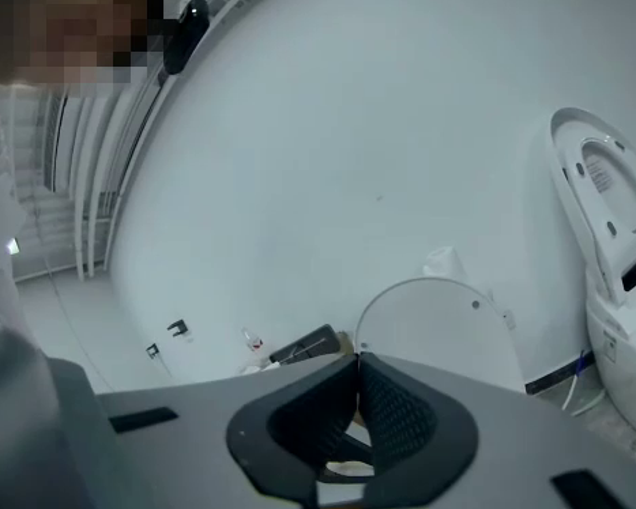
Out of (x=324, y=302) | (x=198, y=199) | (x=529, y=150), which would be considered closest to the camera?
(x=529, y=150)

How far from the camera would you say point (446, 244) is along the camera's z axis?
0.595 meters

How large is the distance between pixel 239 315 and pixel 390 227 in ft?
3.097

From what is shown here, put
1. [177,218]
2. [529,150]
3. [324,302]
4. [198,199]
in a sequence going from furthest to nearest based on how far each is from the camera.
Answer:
[177,218], [198,199], [324,302], [529,150]

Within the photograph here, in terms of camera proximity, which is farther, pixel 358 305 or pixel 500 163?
pixel 358 305

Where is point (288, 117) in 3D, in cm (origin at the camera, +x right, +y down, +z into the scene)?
(-14.7, -57.4, 79.2)

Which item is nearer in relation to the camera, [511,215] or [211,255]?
[511,215]

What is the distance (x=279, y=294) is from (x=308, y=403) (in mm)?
916

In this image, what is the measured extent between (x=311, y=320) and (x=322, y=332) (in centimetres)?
20.4

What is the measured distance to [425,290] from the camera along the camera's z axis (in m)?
0.380

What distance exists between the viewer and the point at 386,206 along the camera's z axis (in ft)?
2.190

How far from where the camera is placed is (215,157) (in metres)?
1.036

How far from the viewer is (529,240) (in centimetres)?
45.6

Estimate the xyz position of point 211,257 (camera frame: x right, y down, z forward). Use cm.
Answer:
(-61.5, 1.9, 117.0)

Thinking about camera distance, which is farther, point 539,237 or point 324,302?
point 324,302

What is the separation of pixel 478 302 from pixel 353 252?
1.571 feet

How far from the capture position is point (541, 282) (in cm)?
45.0

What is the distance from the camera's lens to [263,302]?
1024 millimetres

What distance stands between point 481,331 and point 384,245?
42.9 centimetres

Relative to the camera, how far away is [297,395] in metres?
0.067

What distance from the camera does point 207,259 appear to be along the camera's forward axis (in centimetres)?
119.5

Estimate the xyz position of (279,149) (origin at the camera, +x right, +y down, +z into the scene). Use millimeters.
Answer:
(-174, -444, 833)

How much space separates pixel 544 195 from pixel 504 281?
330 millimetres
